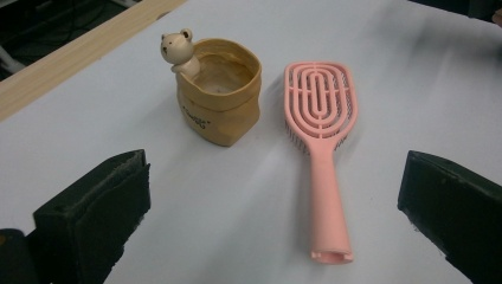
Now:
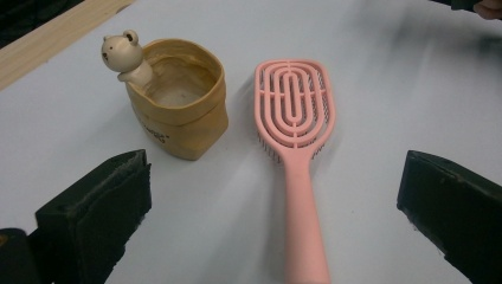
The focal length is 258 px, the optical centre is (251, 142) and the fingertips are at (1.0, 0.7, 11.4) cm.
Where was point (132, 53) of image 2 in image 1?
[186, 48]
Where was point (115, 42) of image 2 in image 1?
[173, 38]
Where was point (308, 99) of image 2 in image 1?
[332, 96]
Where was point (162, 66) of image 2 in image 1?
[205, 63]
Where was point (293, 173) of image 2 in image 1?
[318, 159]
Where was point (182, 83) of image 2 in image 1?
[219, 79]
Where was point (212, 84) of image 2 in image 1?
[249, 79]
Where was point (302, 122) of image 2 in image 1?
[327, 116]
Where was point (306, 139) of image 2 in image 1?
[330, 130]
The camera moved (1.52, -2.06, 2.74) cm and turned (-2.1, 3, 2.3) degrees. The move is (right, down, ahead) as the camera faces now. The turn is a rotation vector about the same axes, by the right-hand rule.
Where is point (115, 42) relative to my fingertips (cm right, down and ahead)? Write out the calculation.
In image 1: (173, 38)
Lens distortion: small
Without the rotation = (173, 38) rotated by (2.1, -3, -2.3) degrees = (152, 28)
Disparity in x = 152 - 115 = 37 px
Pixels from centre = 152 - 251 = -99 px
Depth = (focal length × move right - pixels from centre × move ahead) / disparity = (258 × 1.52 - (-99) × 2.74) / 37 = (392.16 - (-271.26)) / 37 = 663.42 / 37 = 17.9 cm
Right of the camera = (x - centre x) × depth / focal length = (115 - 251) × 17.9 / 258 = -9.4 cm
Down from the camera = (y - centre y) × depth / focal length = (42 - 142) × 17.9 / 258 = -6.9 cm
From the fingertips = (right, down, depth) - fingertips = (-9.4, -6.9, 17.9) - (1.0, 0.7, 11.4) = (-10.4, -7.6, 6.5) cm
Between the fingers? no
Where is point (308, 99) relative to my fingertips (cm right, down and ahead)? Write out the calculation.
In image 1: (332, 96)
Lens distortion: small
Without the rotation = (332, 96) rotated by (2.1, -3, -2.3) degrees = (316, 84)
Disparity in y = 84 - 99 = -15 px
Pixels from centre = 84 - 142 = -58 px
Depth = (focal length × move down - pixels from centre × move ahead) / disparity = (258 × (-2.06) - (-58) × 2.74) / (-15) = (-531.48 - (-158.92)) / (-15) = -372.56 / (-15) = 24.8 cm
Right of the camera = (x - centre x) × depth / focal length = (308 - 251) × 24.8 / 258 = 5.5 cm
Down from the camera = (y - centre y) × depth / focal length = (99 - 142) × 24.8 / 258 = -4.1 cm
From the fingertips = (right, down, depth) - fingertips = (5.5, -4.1, 24.8) - (1.0, 0.7, 11.4) = (4.5, -4.8, 13.4) cm
Between the fingers? no
